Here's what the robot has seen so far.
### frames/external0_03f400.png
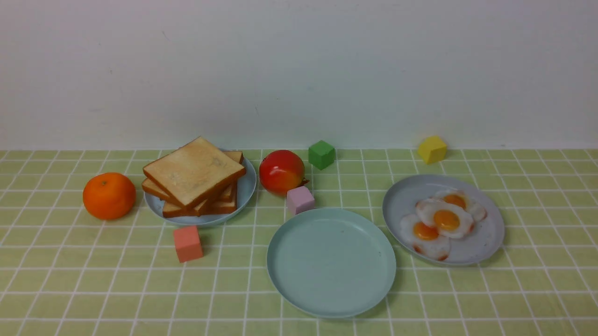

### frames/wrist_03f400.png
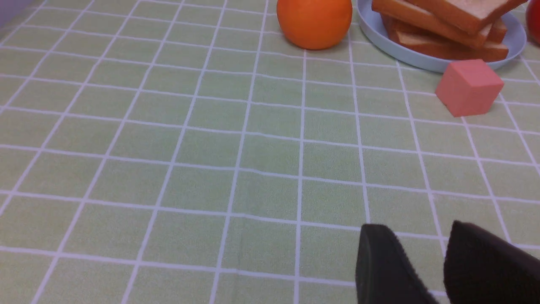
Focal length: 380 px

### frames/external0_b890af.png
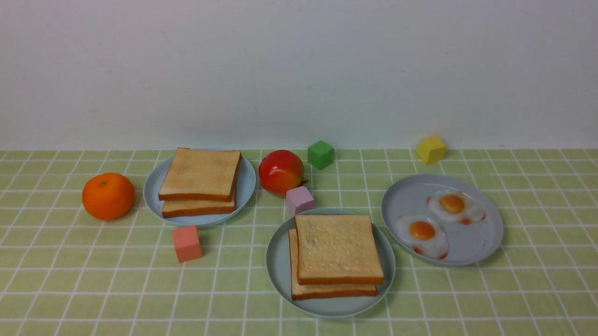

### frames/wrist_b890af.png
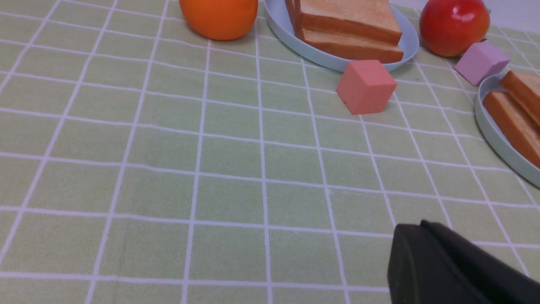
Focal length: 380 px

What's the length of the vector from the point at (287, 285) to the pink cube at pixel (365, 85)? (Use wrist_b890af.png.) Roughly 18.9 centimeters
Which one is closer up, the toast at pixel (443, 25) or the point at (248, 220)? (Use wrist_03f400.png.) The point at (248, 220)
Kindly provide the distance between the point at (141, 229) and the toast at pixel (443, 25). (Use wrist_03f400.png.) Roughly 32.4 centimeters
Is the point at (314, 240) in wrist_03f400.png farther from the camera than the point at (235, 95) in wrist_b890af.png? Nope
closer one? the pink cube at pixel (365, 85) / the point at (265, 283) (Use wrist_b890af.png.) The point at (265, 283)
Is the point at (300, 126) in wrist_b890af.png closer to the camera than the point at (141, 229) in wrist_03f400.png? Nope
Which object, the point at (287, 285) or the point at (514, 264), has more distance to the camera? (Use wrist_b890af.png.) The point at (514, 264)
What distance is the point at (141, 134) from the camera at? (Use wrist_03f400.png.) Roughly 29.9 centimeters
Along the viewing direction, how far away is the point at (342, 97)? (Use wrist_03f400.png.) Roughly 35.0 centimeters
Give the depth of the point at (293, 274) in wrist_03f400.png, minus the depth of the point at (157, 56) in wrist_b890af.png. -11.0 centimeters
